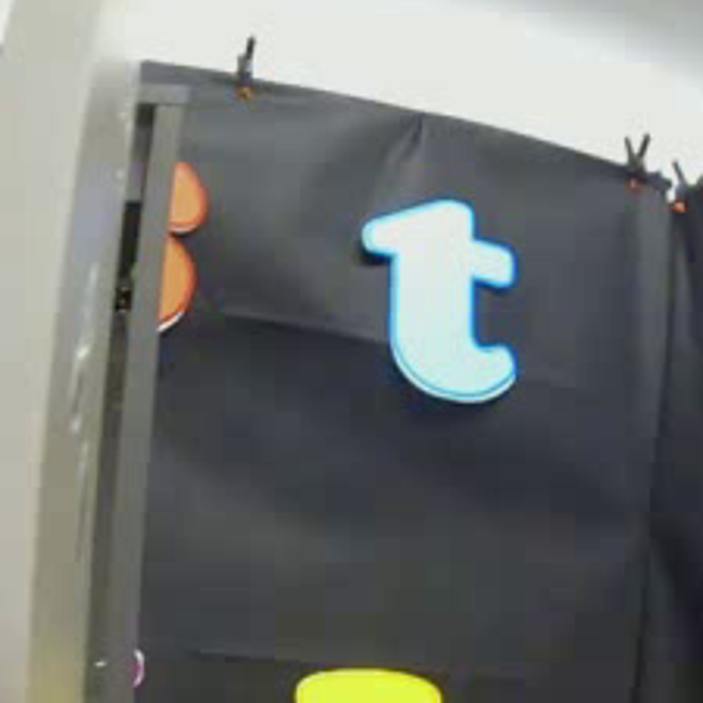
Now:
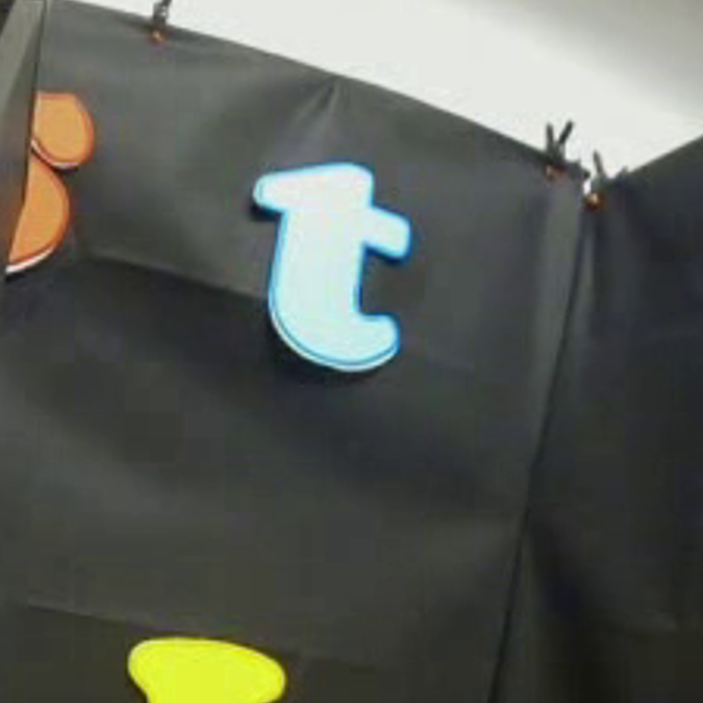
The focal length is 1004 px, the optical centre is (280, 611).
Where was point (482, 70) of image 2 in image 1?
[557, 89]
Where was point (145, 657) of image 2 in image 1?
[311, 691]
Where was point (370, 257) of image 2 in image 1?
[479, 290]
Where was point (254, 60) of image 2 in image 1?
[343, 106]
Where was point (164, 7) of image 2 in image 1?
[247, 61]
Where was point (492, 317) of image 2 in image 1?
[598, 334]
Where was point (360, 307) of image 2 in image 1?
[476, 340]
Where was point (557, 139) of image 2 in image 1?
[637, 151]
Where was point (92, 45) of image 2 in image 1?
[184, 105]
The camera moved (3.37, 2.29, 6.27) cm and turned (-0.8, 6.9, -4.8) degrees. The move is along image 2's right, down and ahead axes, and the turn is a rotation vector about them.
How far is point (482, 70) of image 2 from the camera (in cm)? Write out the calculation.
Match in image 1: (557, 89)
Lens distortion: too large to triangulate
Depth by eye: about 132.2 cm
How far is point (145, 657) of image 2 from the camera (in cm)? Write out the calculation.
Match in image 1: (311, 691)
Lens distortion: too large to triangulate
Depth by eye: about 101.5 cm
